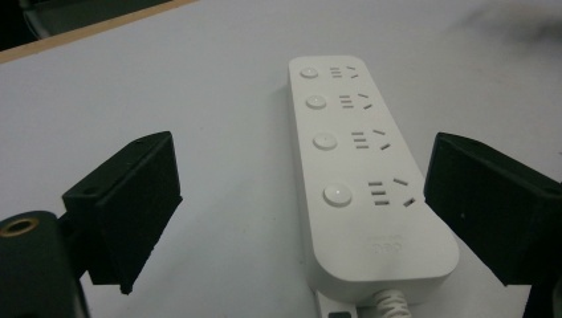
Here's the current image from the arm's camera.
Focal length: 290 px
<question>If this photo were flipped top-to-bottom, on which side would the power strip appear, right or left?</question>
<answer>right</answer>
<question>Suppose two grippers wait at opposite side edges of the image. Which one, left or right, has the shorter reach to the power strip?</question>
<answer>right</answer>
